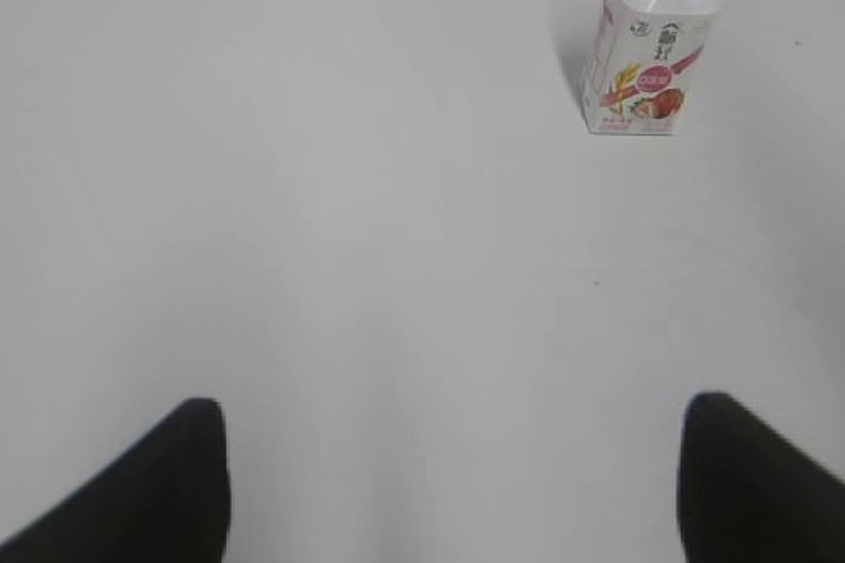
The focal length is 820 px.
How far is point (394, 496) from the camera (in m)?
0.352
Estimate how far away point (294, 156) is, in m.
0.480
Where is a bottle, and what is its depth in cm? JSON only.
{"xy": [661, 5], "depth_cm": 42.6}
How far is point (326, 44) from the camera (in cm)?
54.7
